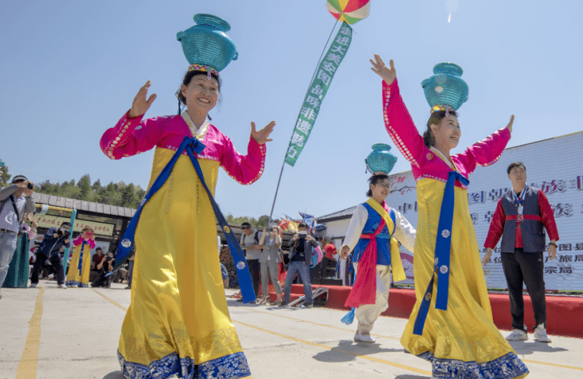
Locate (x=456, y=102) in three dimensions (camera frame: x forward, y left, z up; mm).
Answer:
(3033, -1178, 618)

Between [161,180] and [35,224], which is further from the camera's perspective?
[35,224]

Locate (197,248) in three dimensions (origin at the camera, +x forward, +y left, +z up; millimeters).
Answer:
(2354, 504, -318)

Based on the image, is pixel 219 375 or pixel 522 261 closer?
pixel 219 375

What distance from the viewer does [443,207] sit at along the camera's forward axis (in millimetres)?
2638

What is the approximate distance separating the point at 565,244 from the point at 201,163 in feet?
32.3

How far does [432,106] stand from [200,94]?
160cm

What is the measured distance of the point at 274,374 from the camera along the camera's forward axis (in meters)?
2.55

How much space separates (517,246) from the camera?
4578 mm

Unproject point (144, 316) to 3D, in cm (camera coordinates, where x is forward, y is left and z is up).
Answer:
(207, 69, -60)

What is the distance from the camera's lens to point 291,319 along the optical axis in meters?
6.09

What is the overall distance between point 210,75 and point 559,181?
998 cm

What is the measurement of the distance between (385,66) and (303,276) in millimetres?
6394

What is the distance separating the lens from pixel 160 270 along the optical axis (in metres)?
2.15

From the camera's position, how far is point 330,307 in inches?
345

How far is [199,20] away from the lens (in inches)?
112

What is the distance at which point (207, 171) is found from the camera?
2489 millimetres

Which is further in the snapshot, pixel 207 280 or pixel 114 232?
pixel 114 232

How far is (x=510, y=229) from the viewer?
4682mm

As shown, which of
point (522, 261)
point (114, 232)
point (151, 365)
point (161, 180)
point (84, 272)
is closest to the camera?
point (151, 365)

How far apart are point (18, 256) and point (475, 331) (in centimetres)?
977

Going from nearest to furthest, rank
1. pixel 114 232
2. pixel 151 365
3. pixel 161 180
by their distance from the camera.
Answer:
pixel 151 365 < pixel 161 180 < pixel 114 232

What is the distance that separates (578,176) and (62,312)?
411 inches
